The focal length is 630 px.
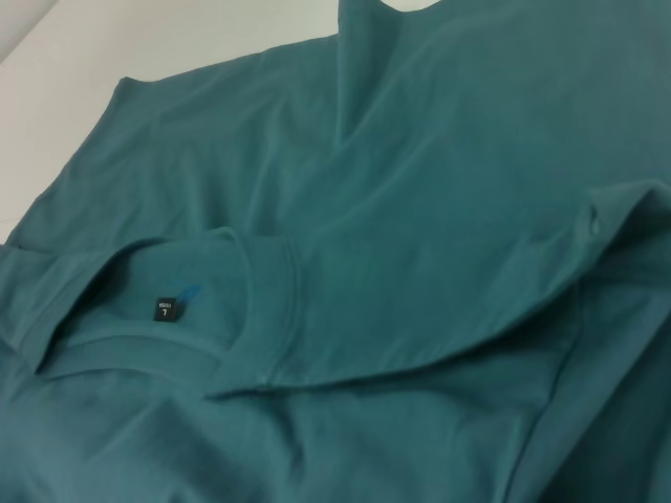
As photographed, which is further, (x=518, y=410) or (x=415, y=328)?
(x=415, y=328)

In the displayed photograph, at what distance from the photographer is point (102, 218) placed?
19.36 inches

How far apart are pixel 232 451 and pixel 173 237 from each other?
18.3 cm

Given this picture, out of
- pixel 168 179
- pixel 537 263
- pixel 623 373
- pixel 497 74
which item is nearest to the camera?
pixel 623 373

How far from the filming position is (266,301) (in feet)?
1.108

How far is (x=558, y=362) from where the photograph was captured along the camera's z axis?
0.245 meters

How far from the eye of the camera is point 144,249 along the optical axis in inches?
16.71

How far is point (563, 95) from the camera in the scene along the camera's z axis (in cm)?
34.8

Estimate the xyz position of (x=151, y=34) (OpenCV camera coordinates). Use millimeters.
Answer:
(-218, -254, 736)

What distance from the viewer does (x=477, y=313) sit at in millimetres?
273

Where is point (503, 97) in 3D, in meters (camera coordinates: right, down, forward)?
(0.094, -0.091, 0.371)

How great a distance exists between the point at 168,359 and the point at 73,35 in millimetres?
702

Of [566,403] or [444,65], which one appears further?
[444,65]

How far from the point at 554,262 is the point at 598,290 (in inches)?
0.90

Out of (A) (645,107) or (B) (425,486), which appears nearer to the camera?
(B) (425,486)

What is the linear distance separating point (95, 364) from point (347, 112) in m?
0.227

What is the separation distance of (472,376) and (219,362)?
130 millimetres

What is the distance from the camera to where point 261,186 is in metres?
0.422

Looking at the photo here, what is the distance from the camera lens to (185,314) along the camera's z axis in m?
0.358

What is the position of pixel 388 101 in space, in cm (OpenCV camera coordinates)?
(3.1, -10.2, 42.2)

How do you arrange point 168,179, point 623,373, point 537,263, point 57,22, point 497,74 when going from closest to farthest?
point 623,373 → point 537,263 → point 497,74 → point 168,179 → point 57,22

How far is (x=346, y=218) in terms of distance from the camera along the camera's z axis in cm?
36.2

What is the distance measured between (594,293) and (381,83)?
0.241 metres
